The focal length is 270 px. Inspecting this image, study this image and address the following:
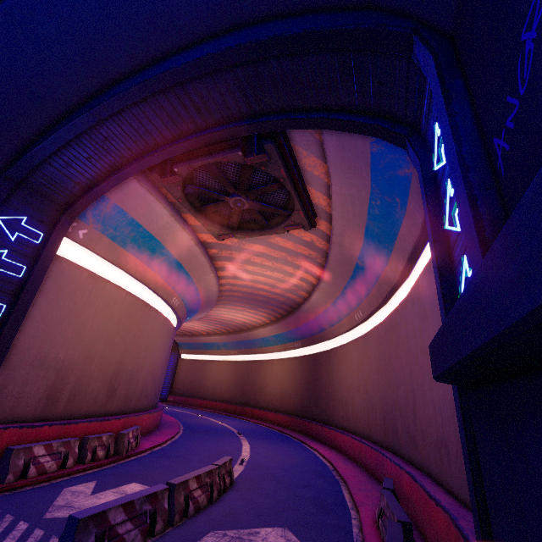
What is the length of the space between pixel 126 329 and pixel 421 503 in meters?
14.9

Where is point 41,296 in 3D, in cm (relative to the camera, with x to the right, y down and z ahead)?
(-915, 103, 1082)

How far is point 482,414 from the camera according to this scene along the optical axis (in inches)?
101

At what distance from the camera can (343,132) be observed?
27.0 feet

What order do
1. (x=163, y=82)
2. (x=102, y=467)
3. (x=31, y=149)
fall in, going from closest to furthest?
(x=163, y=82)
(x=31, y=149)
(x=102, y=467)

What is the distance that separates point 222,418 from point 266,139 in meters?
33.5

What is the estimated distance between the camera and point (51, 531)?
6125 millimetres

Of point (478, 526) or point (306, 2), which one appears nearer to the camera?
point (478, 526)

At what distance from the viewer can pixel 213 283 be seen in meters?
21.9

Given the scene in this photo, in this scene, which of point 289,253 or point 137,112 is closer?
point 137,112

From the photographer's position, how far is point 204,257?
17.8 m

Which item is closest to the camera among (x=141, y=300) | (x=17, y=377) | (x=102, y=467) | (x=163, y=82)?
(x=163, y=82)

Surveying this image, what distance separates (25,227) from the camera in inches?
390

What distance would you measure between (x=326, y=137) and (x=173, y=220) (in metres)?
8.91

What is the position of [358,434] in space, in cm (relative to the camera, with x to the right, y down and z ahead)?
(571, 1061, 1764)

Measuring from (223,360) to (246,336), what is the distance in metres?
8.88

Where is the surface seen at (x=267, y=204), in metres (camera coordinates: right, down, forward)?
(-0.18, -3.19, 12.98)

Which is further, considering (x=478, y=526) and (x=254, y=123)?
(x=254, y=123)

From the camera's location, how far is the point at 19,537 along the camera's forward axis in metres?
5.79

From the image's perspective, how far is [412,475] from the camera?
8.80 m

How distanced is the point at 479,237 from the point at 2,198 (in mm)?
13036

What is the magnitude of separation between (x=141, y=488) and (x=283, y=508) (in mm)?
4786

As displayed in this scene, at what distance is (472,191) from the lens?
302 centimetres
